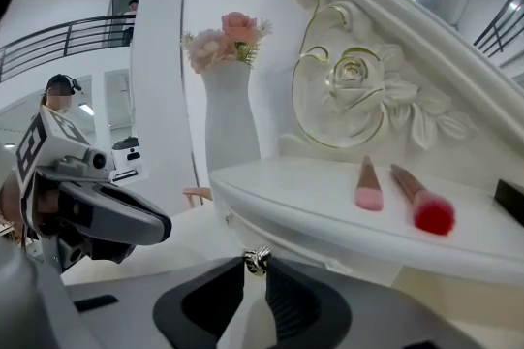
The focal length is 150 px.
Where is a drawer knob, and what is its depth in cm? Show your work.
Location: (258, 260)
Edge pixels: (255, 250), (261, 275)
Size in pixels = sqrt((261 - 255)**2 + (275 - 250)**2) = 26 px
Actual size ~ 1.6 cm
Depth = focal length * actual size / size in pixels = 150 * 1.6 / 26 = 9.2 cm
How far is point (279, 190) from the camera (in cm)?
10.2
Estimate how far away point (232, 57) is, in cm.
15.5
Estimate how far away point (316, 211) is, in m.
0.072
